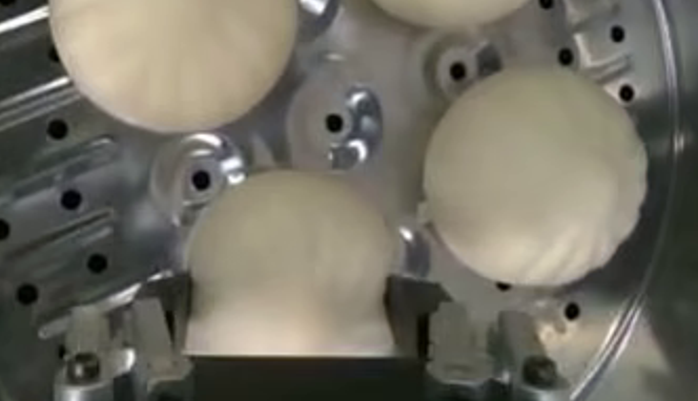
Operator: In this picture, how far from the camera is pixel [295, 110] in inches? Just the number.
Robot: 9.1
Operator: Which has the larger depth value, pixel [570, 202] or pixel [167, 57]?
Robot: pixel [570, 202]
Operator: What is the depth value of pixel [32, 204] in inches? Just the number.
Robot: 8.3
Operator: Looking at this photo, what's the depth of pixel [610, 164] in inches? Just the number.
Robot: 8.7
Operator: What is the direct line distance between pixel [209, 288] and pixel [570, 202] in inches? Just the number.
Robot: 4.6
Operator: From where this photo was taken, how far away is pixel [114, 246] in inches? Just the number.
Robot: 8.7
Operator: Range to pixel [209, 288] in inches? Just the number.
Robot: 9.0
